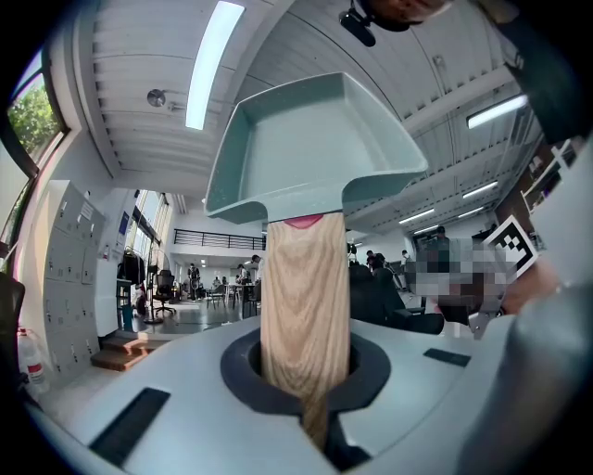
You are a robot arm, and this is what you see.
What depth would a depth sensor at the camera report for pixel <221, 127>? Round it.
around 122cm
Which one is closer up, pixel <195, 173> or pixel <376, 309>?
pixel <376, 309>
How far are pixel <185, 190> and pixel <182, 164> from each other? Round it.
around 46cm
What's the range from the camera to pixel <185, 190>? Round it.
around 202cm
How much deeper does pixel <182, 164> sit in the image than pixel <415, 322>? Round it.
around 68cm
